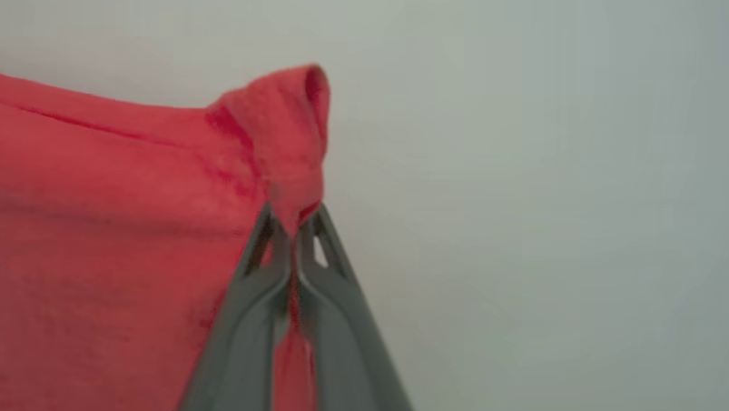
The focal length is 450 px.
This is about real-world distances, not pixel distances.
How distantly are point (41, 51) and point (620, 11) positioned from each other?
27.2cm

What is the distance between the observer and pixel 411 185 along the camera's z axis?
9.29 inches

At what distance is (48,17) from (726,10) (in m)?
0.303

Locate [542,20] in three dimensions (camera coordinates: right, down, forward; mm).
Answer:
(74, -78, 197)

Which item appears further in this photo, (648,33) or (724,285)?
(724,285)

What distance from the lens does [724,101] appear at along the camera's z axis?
8.36 inches

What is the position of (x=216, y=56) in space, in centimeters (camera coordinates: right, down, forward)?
(-7.1, -7.2, 20.4)

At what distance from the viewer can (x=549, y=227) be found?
246 millimetres

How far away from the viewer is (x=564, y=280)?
0.864 feet

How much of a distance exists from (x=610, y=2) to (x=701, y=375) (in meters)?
0.232

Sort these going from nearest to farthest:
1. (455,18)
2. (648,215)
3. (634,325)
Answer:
1. (455,18)
2. (648,215)
3. (634,325)

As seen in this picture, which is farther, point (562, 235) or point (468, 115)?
point (562, 235)

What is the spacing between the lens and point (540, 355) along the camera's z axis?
293 mm

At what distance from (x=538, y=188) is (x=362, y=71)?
0.104 metres

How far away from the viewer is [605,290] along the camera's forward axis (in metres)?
0.265

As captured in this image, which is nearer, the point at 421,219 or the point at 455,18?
the point at 455,18

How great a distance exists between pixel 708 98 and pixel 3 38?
13.36 inches

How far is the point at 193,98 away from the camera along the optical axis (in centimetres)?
21.5

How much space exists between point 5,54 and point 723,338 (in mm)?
427

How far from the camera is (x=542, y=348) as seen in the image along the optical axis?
0.290 metres

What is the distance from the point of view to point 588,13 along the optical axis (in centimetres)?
19.5

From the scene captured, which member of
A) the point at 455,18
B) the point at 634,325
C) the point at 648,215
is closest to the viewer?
the point at 455,18

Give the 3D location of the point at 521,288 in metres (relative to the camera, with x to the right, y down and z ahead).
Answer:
(0.086, 0.046, 0.267)
